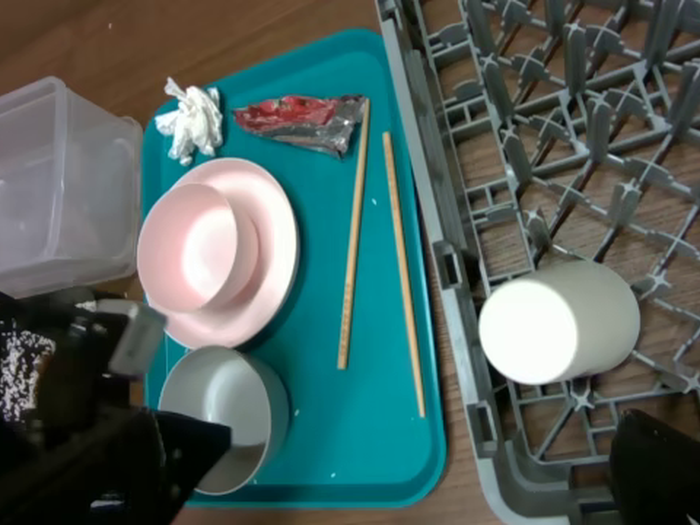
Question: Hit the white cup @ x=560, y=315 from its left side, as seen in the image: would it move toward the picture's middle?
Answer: no

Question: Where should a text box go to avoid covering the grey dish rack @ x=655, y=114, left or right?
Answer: left

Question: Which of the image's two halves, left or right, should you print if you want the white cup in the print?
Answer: right

